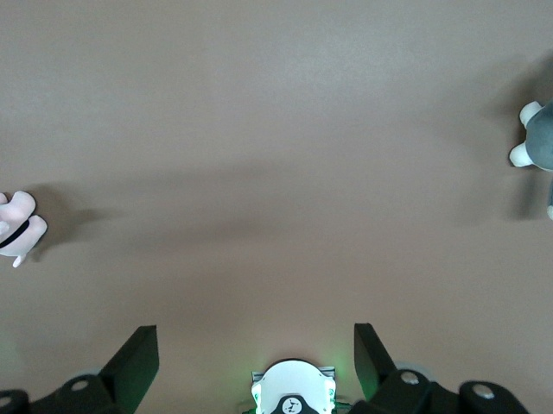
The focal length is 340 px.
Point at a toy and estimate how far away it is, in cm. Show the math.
Position in the image: (22, 228)
Edges: (23, 191), (23, 260)
Apparent size = 260 - 191 = 69 px
Actual size ≈ 13.4 cm
Distance from the camera = focal length · actual size / apparent size = 340 · 13.4 / 69 = 66.0 cm
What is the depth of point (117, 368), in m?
0.114
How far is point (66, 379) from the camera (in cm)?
76.3
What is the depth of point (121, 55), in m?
0.561
